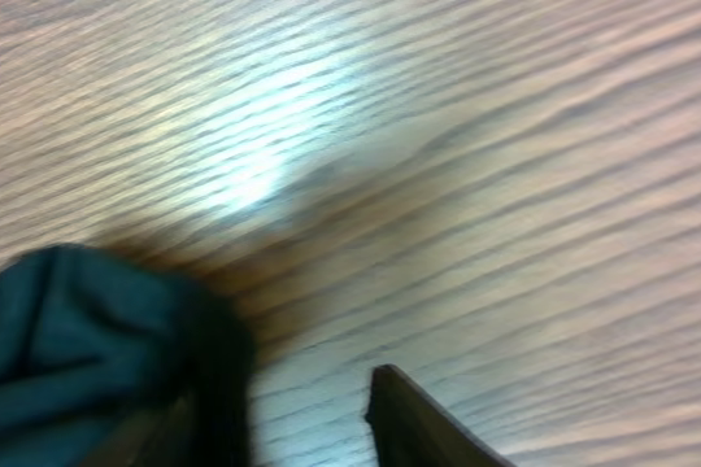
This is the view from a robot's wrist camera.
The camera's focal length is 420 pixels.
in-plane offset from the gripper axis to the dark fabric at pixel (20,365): Left 90 mm; down 28 mm
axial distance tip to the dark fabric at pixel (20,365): 37 mm
